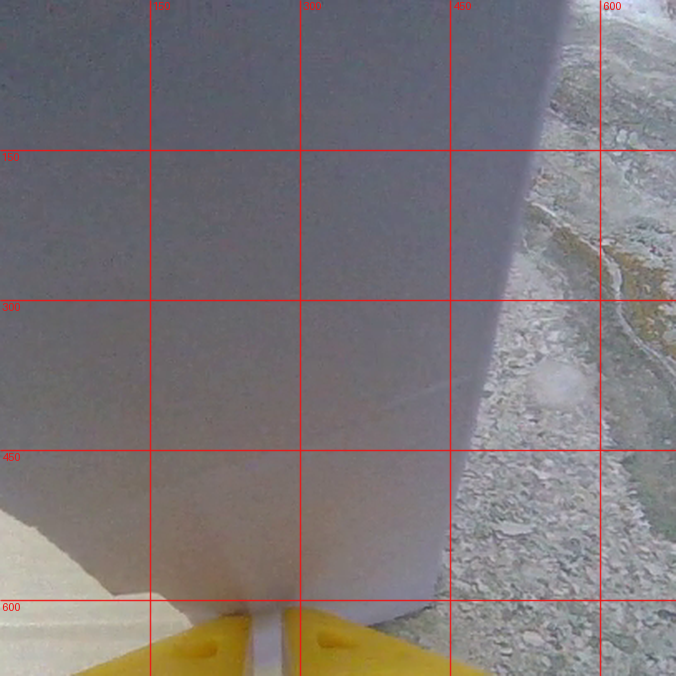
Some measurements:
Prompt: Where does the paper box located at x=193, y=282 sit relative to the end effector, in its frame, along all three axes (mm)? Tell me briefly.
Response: Roughly 6 millimetres left, 58 millimetres up and 19 millimetres back.

